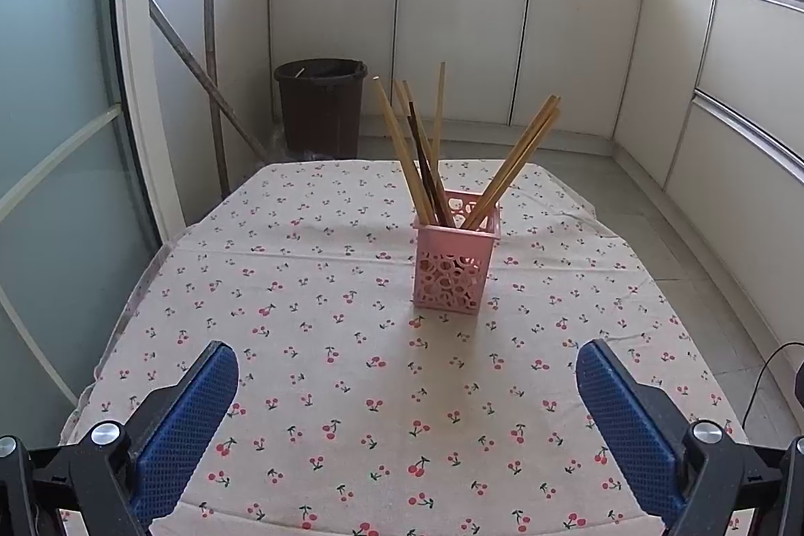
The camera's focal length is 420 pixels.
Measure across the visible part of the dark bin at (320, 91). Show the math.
Physical size: about 21.6 cm
Edges: (281, 108), (360, 108)
Apparent size = 360 - 281 = 79 px
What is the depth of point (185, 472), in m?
0.072
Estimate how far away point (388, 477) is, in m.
0.272
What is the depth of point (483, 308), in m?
0.430
